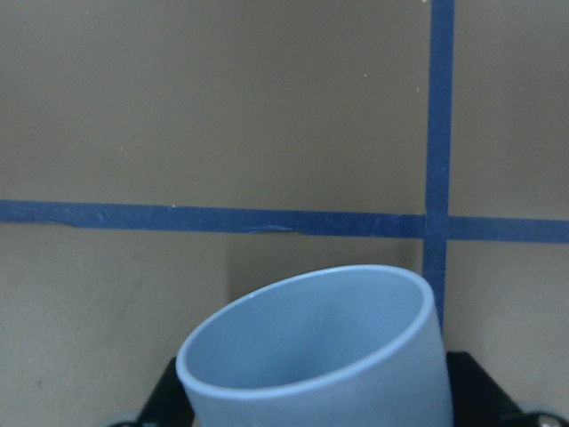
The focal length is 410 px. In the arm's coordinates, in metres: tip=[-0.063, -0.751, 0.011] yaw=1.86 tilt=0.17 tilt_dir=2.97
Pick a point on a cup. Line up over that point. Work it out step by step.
Cup: pixel (331, 347)
Where the gripper would land: (316, 362)
Offset right in the picture ≈ 0.005 m
Offset up in the picture ≈ 0.007 m
Picture right, in the arm's axes = (cos(yaw), sin(yaw)) = (cos(1.86), sin(1.86)) = (-0.285, 0.958)
Picture up, in the arm's axes = (-sin(yaw), cos(yaw)) = (-0.958, -0.285)
Move = offset right × picture right + offset up × picture up = 0.005 × (-0.285, 0.958) + 0.007 × (-0.958, -0.285) = (-0.008, 0.003) m
Goal = tip + move = (-0.063, -0.751) + (-0.008, 0.003) = (-0.071, -0.748) m
Length of the move = √((-0.008)² + 0.003²) = 0.009 m
Lined up already (within 0.02 m)? 0.009 < 0.02, so yes
